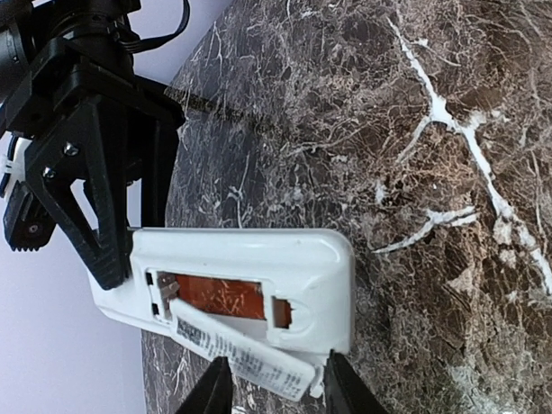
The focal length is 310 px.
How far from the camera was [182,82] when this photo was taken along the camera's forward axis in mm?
582

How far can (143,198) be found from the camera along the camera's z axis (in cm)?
14.3

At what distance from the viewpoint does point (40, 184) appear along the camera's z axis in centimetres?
11.9

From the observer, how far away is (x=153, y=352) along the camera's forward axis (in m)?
0.470

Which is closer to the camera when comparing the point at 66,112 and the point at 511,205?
the point at 66,112

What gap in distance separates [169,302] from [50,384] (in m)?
0.571

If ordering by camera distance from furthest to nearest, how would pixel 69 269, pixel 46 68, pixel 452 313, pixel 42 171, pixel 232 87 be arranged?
pixel 69 269 → pixel 232 87 → pixel 452 313 → pixel 42 171 → pixel 46 68

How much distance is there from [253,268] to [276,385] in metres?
0.044

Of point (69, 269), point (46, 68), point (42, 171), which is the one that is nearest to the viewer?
point (46, 68)

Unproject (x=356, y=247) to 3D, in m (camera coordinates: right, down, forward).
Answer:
(0.055, 0.028, 0.205)

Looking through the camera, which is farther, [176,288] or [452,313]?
[452,313]

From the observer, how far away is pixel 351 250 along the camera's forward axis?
0.301 feet

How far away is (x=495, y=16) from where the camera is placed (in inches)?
5.40

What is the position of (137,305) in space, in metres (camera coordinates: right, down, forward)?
(-0.060, 0.043, 0.120)

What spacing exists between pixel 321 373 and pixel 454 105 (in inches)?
6.50

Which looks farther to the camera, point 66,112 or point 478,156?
point 478,156

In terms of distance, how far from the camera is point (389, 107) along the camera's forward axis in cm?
20.0

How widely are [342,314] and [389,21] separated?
22.8cm

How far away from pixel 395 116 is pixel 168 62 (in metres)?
0.686

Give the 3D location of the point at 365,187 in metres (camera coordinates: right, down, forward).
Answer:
(0.061, -0.013, 0.207)

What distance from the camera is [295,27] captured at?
304 mm

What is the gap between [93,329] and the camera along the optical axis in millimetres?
506

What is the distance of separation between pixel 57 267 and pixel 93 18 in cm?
53.8
